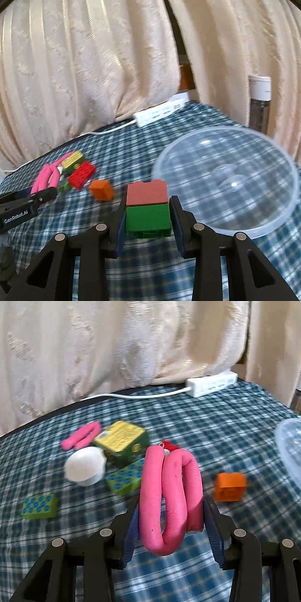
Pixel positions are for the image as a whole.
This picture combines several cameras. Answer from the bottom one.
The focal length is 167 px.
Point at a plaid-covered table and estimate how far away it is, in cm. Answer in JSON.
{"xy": [226, 435], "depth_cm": 28.3}
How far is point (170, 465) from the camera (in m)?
0.114
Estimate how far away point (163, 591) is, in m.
0.119
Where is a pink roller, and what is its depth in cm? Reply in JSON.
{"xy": [168, 498], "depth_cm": 10.4}
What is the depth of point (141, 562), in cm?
14.1
